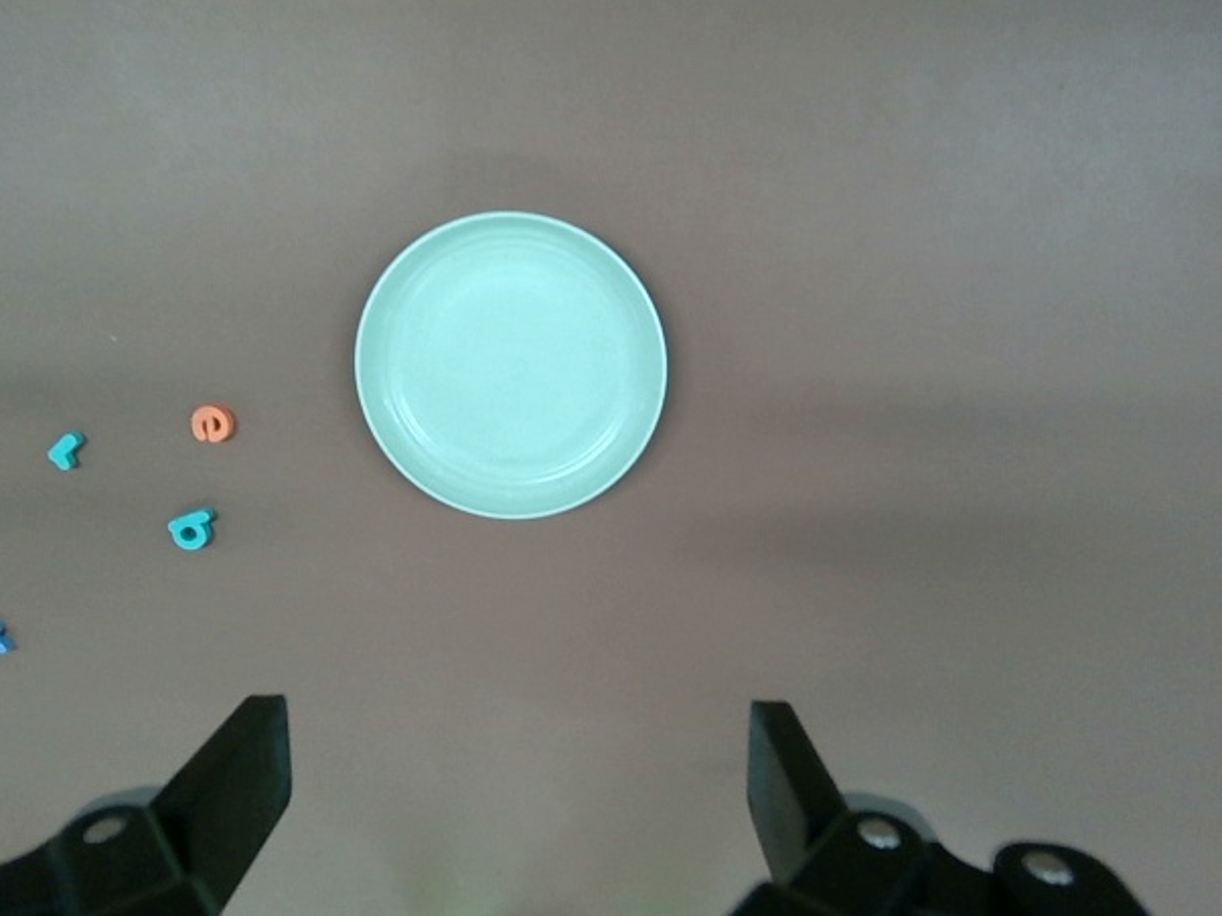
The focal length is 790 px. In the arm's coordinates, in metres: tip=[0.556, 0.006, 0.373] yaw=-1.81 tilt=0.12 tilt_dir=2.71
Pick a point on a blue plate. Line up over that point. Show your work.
Blue plate: pixel (513, 363)
Going straight down, the gripper lands at: (569, 396)
Error right in the image ≈ -0.036 m
Error up in the image ≈ 0.022 m
Image right, in the arm's axes = (cos(yaw), sin(yaw)) = (cos(-1.81), sin(-1.81)) = (-0.237, -0.972)
Image up, in the arm's axes = (-sin(yaw), cos(yaw)) = (0.972, -0.237)
Move = error right · image right + error up · image up = -0.036 · (-0.237, -0.972) + 0.022 · (0.972, -0.237) = (0.030, 0.030) m
Target = tip + move = (0.556, 0.006) + (0.030, 0.030) = (0.586, 0.036) m
Distance to move = √(0.030² + 0.030²) = 0.042 m
Lined up before moving (within 0.02 m)? 0.042 ≥ 0.02, so no
